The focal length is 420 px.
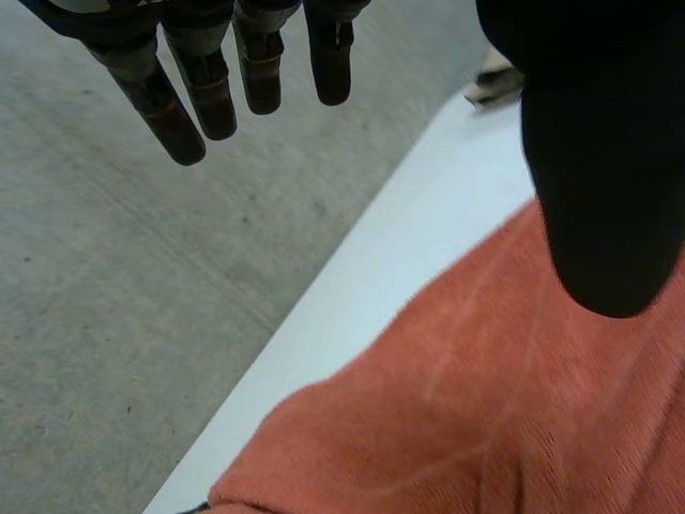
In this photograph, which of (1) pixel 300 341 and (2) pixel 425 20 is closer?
(1) pixel 300 341

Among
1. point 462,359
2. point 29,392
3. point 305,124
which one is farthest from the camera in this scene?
point 305,124

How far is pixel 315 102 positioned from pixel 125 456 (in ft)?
2.056

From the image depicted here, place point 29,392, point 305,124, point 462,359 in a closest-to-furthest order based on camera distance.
point 462,359
point 29,392
point 305,124

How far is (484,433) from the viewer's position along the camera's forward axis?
0.258 m

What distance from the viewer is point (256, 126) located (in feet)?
2.263

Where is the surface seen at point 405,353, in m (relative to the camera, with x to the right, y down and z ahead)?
(0.051, 0.078, 0.351)

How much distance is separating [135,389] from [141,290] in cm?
13.1

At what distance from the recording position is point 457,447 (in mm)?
259

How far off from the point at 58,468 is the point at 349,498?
0.443 metres

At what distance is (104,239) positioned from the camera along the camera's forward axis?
556mm

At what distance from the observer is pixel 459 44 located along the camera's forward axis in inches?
38.89

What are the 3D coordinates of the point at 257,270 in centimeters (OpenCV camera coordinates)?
(-13.6, 1.5, 66.4)

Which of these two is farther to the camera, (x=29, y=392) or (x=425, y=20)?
(x=425, y=20)

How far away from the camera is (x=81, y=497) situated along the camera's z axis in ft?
1.682

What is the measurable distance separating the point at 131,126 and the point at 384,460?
0.557 m

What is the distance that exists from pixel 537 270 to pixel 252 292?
17.84 inches

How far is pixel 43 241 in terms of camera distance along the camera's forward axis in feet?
1.704

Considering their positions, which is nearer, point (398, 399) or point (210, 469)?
point (398, 399)

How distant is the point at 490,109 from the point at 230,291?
502 mm

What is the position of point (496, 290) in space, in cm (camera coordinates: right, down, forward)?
(11.6, 2.3, 31.9)

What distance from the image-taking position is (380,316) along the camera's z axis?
46.2 centimetres

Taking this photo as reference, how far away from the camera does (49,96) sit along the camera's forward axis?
1.776ft
